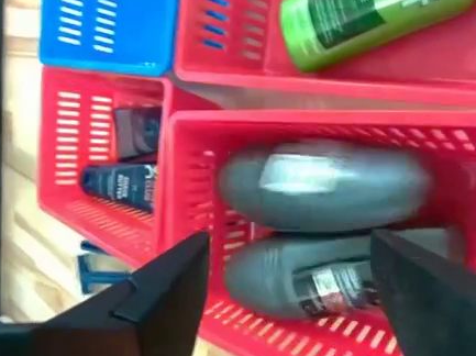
To find the grey rounded bottle at (314, 186) in a copy of this photo rotated 180 degrees, should you look on the right or left?
left
If the robot must leave behind whichever item appears nearer the top of the photo, which of the grey rounded bottle at (314, 186) or the green bottle at (336, 24) does it take?
the grey rounded bottle
